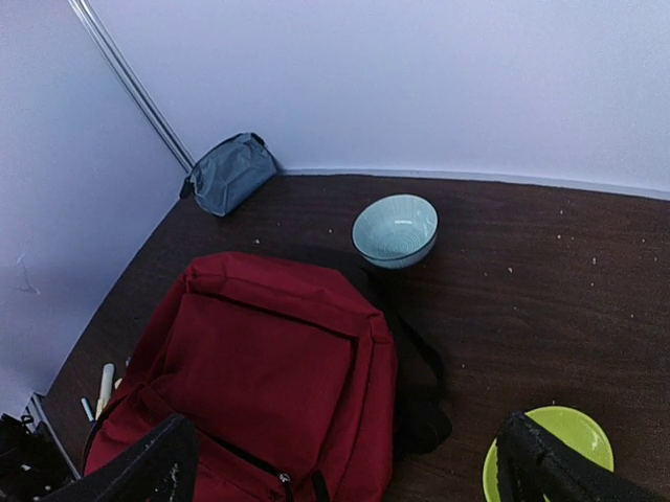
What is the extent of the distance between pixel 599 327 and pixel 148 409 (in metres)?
0.510

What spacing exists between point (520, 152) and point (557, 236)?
149 millimetres

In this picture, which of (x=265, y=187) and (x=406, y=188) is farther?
(x=265, y=187)

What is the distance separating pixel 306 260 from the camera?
21.11 inches

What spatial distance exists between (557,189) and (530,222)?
82 millimetres

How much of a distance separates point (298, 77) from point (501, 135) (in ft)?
1.118

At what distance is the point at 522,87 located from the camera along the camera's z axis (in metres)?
0.397

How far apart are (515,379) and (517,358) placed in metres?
0.024

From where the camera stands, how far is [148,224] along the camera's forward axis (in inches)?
32.46

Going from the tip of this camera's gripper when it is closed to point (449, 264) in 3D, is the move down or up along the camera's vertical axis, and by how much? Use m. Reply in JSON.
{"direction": "up", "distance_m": 0.035}

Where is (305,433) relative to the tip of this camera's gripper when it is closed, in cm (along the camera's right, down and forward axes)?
(-3.4, 11.6, 20.4)

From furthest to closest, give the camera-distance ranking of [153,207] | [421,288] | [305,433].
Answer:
[153,207] > [421,288] > [305,433]

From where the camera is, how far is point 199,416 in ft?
1.012

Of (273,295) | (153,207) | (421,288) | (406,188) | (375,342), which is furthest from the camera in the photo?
(153,207)

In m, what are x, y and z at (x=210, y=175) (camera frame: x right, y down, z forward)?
(-0.255, -0.145, 0.660)

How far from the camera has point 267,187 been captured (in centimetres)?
71.8

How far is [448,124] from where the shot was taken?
1.644 ft

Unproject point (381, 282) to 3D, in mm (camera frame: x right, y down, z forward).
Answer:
(54, 45, 460)

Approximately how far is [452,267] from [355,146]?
29.9cm

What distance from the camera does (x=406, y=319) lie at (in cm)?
41.4

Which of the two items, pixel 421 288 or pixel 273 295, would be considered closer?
pixel 273 295

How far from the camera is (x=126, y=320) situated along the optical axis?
605 mm

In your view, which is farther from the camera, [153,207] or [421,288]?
[153,207]

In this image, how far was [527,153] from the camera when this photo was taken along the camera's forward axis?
0.471 m

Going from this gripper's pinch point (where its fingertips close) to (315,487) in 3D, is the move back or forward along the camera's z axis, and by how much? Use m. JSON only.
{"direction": "forward", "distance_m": 0.178}

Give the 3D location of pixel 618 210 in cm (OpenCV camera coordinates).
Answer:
(38.9, -5.3, 39.0)

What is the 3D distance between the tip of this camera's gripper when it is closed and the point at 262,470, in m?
0.235
